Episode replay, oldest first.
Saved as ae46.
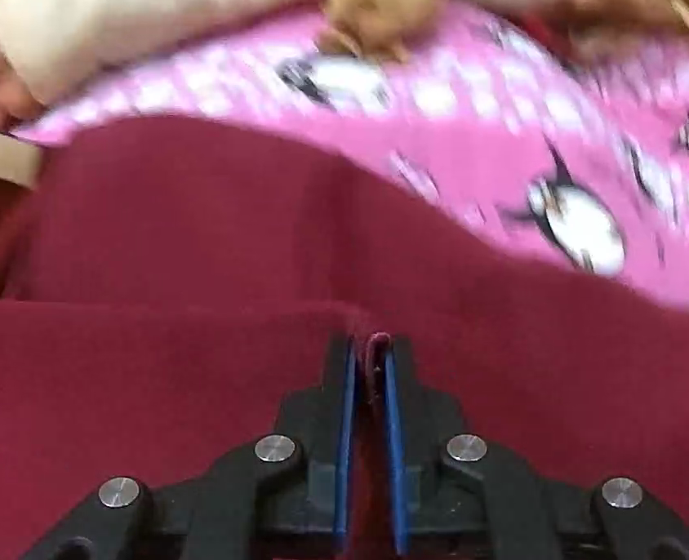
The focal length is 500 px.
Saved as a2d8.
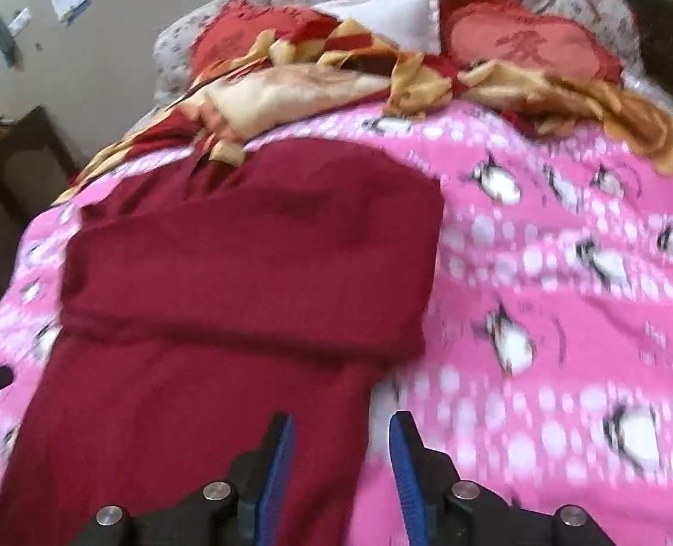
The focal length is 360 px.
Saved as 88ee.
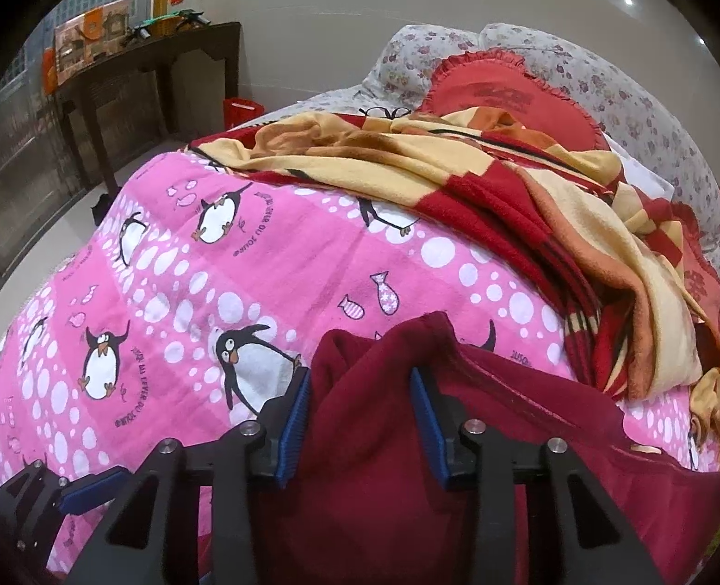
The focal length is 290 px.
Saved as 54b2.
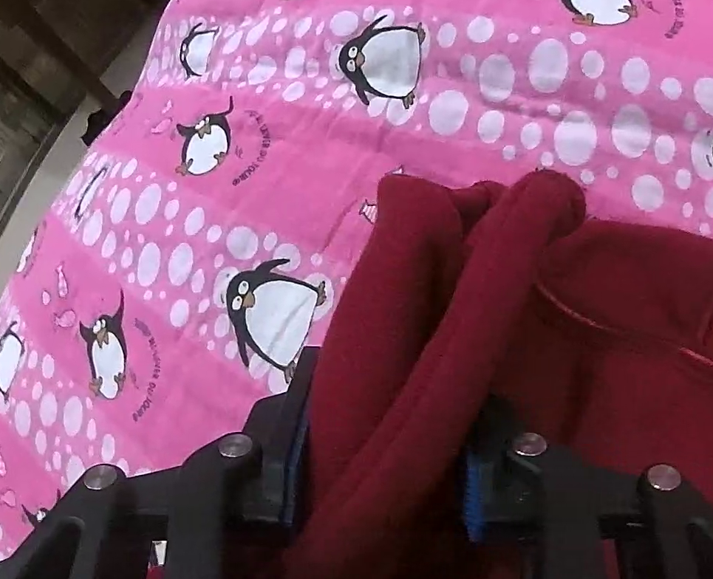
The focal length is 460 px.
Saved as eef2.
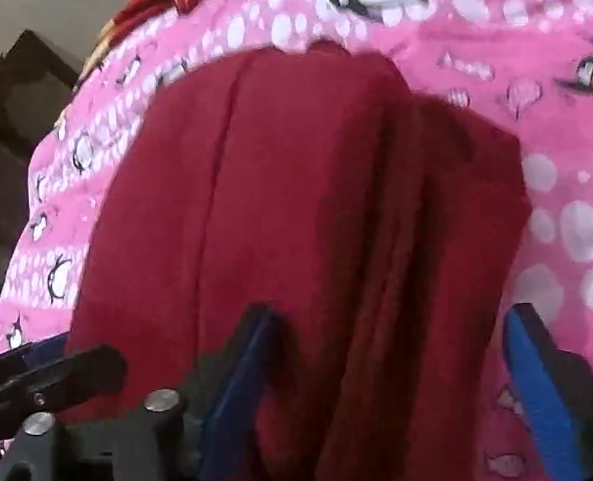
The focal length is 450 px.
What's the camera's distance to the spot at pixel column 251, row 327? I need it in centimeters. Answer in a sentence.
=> The range from the camera to the spot at pixel column 251, row 327 is 10.9 centimeters.
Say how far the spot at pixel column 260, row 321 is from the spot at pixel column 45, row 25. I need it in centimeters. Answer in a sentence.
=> The vector from the spot at pixel column 260, row 321 to the spot at pixel column 45, row 25 has a length of 200.0 centimeters.
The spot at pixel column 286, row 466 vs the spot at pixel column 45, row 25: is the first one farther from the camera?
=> no
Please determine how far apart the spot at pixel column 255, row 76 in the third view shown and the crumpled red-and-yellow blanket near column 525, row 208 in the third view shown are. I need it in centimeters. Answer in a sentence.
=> The distance from the spot at pixel column 255, row 76 in the third view shown to the crumpled red-and-yellow blanket near column 525, row 208 in the third view shown is 152.5 centimeters.
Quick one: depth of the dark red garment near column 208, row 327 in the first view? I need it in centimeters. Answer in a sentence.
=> The depth of the dark red garment near column 208, row 327 in the first view is 13.6 centimeters.
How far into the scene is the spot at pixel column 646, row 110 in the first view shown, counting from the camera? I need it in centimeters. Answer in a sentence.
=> The estimated depth of the spot at pixel column 646, row 110 in the first view shown from the camera is 30.6 centimeters.
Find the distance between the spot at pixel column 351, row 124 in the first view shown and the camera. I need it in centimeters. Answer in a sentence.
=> The range from the camera to the spot at pixel column 351, row 124 in the first view shown is 19.9 centimeters.
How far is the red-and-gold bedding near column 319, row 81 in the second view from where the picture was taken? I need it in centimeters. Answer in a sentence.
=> The red-and-gold bedding near column 319, row 81 in the second view sits 38.0 centimeters from the camera.
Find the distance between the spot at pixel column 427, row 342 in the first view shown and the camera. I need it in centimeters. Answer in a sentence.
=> From the lens, the spot at pixel column 427, row 342 in the first view shown is about 14.8 centimeters away.
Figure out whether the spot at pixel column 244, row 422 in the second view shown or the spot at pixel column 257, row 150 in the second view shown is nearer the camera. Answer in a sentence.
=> Comparing the spot at pixel column 257, row 150 in the second view shown with the spot at pixel column 244, row 422 in the second view shown, the nearer to the camera is the spot at pixel column 244, row 422 in the second view shown.
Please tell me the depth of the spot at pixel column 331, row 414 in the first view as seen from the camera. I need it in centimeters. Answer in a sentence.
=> From where the picture was taken, the spot at pixel column 331, row 414 in the first view is about 8.9 centimeters away.
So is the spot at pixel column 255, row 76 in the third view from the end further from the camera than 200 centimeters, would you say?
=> no
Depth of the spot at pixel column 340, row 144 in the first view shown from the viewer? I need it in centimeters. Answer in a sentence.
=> In camera coordinates, the spot at pixel column 340, row 144 in the first view shown has a depth of 19.5 centimeters.
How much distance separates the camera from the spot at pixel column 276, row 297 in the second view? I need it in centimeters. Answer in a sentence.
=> Measured from the camera, the spot at pixel column 276, row 297 in the second view is 23.3 centimeters away.
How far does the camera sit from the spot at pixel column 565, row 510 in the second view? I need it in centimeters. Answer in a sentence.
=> In camera coordinates, the spot at pixel column 565, row 510 in the second view has a depth of 5.5 centimeters.
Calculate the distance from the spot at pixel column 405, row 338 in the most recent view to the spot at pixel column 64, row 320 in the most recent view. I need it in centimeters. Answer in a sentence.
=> Measured point to point, the spot at pixel column 405, row 338 in the most recent view and the spot at pixel column 64, row 320 in the most recent view are 35.6 centimeters apart.
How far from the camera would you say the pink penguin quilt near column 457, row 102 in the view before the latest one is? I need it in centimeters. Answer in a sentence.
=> The distance from the camera to the pink penguin quilt near column 457, row 102 in the view before the latest one is 19.3 centimeters.
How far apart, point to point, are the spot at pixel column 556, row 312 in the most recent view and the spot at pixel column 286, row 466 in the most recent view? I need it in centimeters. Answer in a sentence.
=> The spot at pixel column 556, row 312 in the most recent view and the spot at pixel column 286, row 466 in the most recent view sit about 9.8 centimeters from each other.
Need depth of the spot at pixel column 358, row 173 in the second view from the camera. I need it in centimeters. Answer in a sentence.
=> The spot at pixel column 358, row 173 in the second view sits 25.3 centimeters from the camera.
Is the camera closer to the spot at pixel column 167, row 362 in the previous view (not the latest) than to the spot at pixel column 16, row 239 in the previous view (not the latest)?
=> yes
